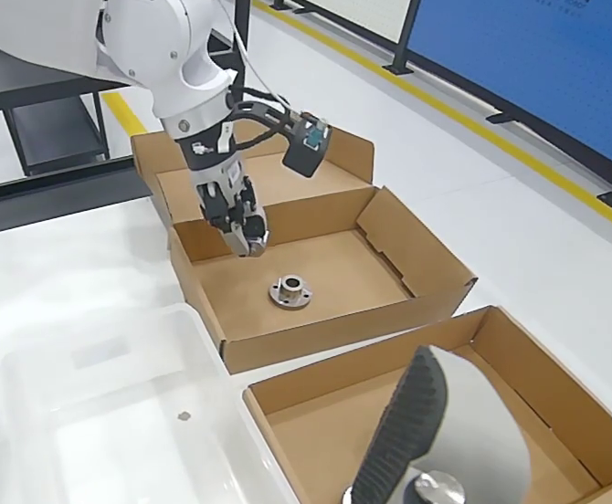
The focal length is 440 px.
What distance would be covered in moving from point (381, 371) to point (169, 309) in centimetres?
25.9

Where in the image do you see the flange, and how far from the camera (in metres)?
(290, 293), 0.572 metres

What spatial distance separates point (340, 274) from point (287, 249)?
89 mm

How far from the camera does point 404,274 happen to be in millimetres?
649

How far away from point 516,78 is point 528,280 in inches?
46.86

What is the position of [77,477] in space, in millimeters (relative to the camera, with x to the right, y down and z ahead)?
(-212, 210, 354)

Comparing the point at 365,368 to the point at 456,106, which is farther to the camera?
the point at 456,106

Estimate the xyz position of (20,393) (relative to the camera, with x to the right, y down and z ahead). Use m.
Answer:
(-0.290, 0.143, 0.387)

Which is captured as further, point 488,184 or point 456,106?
point 456,106

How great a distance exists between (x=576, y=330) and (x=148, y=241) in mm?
1375

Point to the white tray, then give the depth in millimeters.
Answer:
[68,481], 349 millimeters

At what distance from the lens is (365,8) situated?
294.8cm

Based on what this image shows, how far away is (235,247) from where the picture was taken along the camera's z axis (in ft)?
1.80

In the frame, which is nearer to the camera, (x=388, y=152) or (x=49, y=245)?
(x=49, y=245)

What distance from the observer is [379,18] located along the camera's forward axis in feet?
9.48

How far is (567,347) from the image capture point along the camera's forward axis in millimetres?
1427

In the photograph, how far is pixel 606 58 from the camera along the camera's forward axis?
208.1 cm

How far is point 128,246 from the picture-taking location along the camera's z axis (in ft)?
1.96

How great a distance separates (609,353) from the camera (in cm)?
143.4
